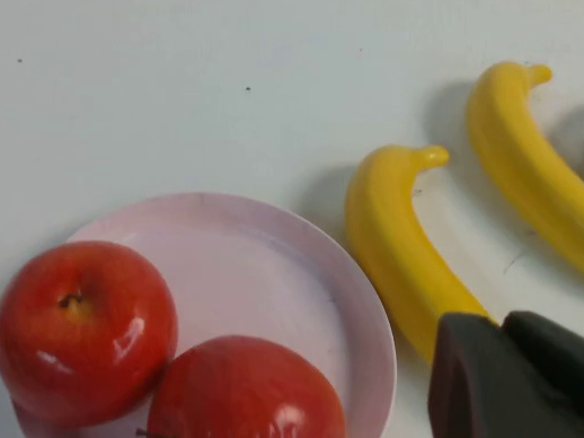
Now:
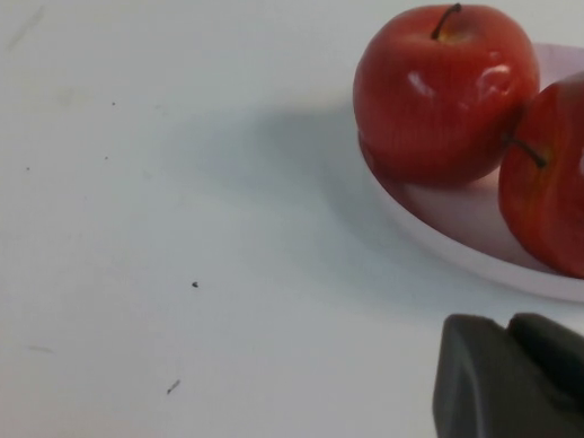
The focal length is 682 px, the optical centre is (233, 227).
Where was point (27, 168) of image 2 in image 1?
out of view
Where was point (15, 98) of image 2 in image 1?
out of view
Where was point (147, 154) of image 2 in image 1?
out of view
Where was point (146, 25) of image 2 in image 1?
out of view
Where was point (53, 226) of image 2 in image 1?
out of view
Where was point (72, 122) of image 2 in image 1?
out of view
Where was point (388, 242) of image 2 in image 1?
out of view
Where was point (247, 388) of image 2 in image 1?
out of view
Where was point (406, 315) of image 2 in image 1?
out of view
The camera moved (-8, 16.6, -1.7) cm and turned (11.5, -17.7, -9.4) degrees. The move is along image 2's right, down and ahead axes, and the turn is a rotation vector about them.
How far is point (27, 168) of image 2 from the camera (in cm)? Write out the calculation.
Same point in image 1: out of view, so can't triangulate
Depth ≈ 36.2 cm
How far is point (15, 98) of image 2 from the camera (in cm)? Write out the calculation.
Same point in image 1: out of view, so can't triangulate
Depth ≈ 41.4 cm
